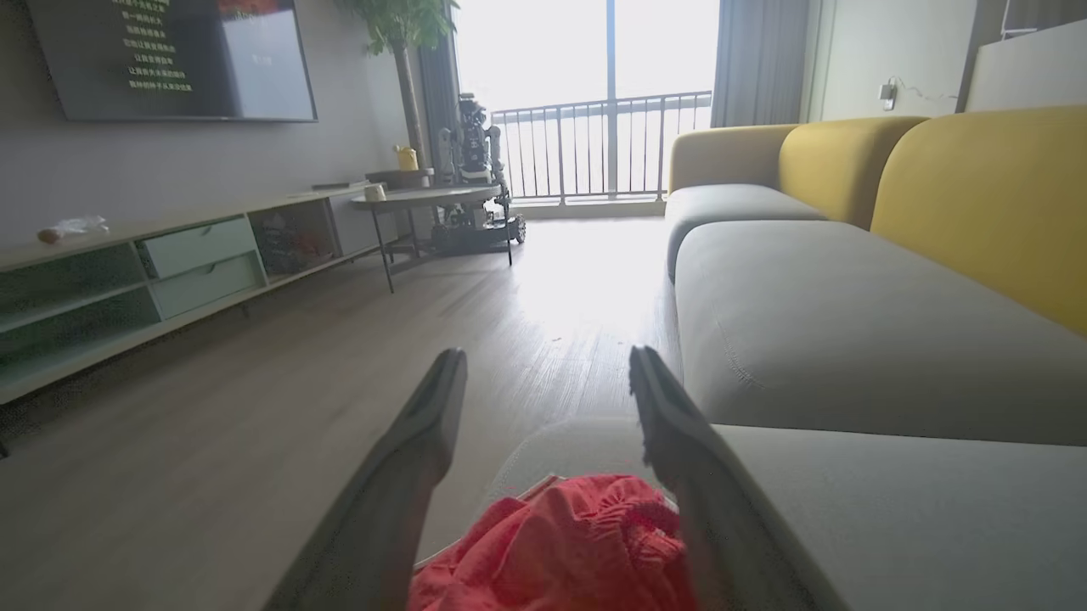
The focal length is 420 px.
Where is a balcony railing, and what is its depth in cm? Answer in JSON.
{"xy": [587, 149], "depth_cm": 385.4}
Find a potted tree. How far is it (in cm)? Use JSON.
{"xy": [409, 24], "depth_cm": 282.7}
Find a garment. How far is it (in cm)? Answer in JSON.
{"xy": [575, 548], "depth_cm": 20.2}
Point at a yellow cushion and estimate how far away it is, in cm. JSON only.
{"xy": [982, 185], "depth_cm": 86.7}
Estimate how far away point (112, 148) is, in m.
1.554
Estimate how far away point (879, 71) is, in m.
1.893
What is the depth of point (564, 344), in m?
1.495
